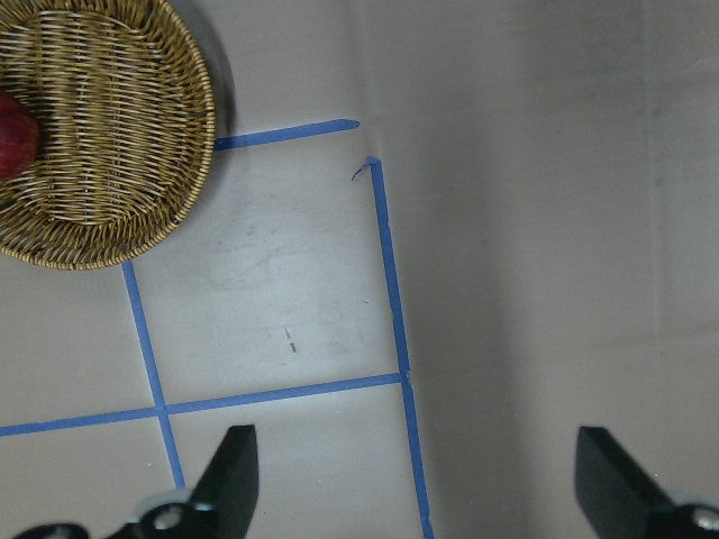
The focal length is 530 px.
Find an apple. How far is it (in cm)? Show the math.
Pixel: (18, 124)
Endpoints: (19, 102), (19, 174)
Apparent span = 174 - 102 = 72 px
True span ≈ 5.6 cm
Distance = focal length × true span / apparent span = 530 × 5.6 / 72 = 41.2 cm
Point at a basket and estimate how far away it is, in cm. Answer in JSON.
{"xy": [110, 78], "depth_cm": 43.6}
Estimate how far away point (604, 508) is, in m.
0.12
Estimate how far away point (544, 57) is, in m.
0.43
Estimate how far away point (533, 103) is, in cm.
44.4
